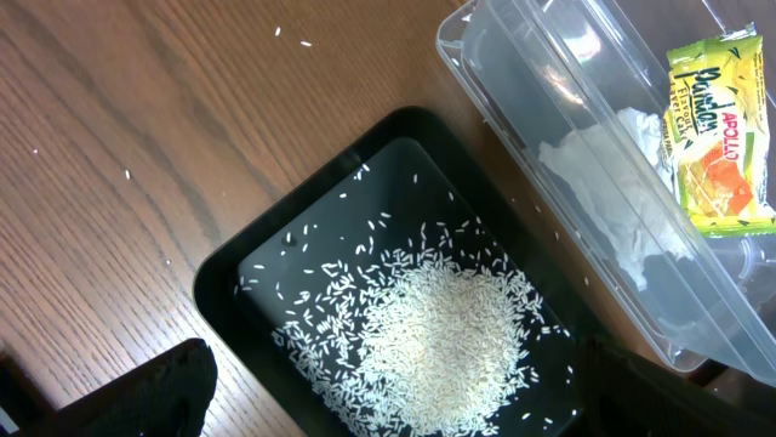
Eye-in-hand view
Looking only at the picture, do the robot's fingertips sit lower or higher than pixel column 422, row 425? higher
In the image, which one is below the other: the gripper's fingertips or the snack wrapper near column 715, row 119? the gripper's fingertips
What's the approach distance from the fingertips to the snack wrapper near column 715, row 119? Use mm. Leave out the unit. 187
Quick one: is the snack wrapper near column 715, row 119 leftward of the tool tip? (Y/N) N
